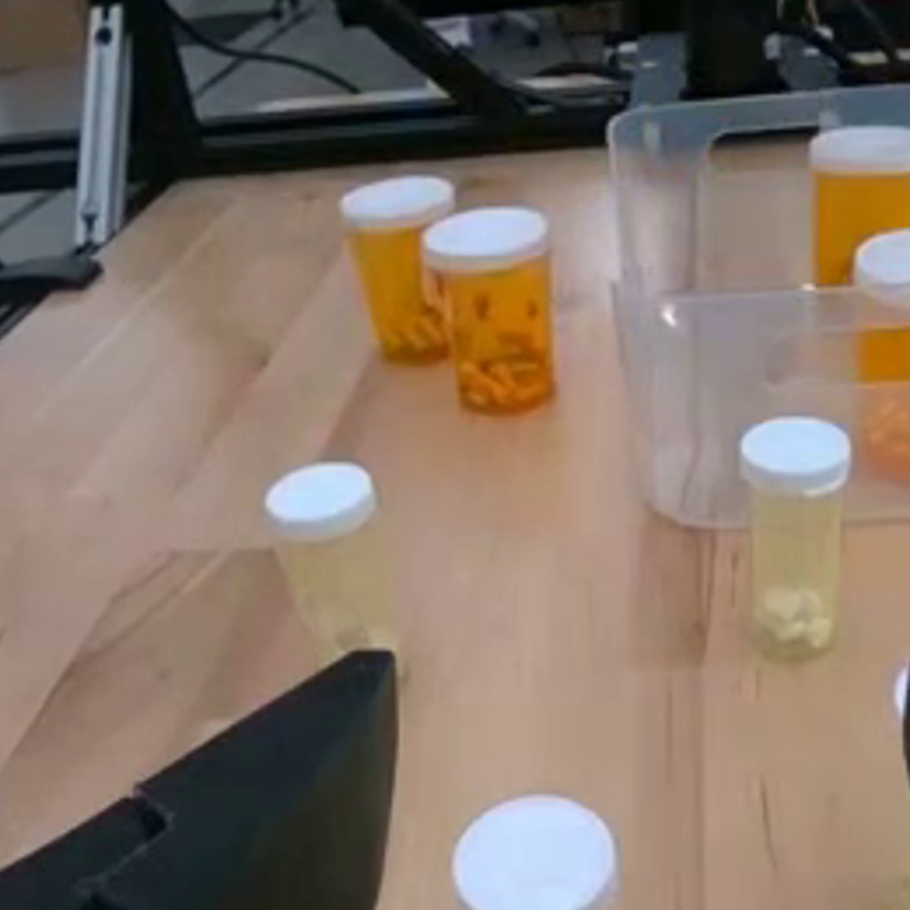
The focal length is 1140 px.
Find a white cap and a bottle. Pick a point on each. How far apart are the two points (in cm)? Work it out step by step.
White cap: at (533, 862), depth ≈ 17.1 cm
Bottle: at (796, 453), depth ≈ 27.2 cm
Difference in the image plane ≈ 8.9 cm
Depth difference = 27.2 − 17.1 = 10.1 cm
Total distance = √(difference in the image plane² + depth difference²) = √(8.9² + 10.1²) = 13.5 cm
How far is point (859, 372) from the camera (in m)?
0.32
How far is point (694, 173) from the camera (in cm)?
46.6
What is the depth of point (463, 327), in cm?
40.7
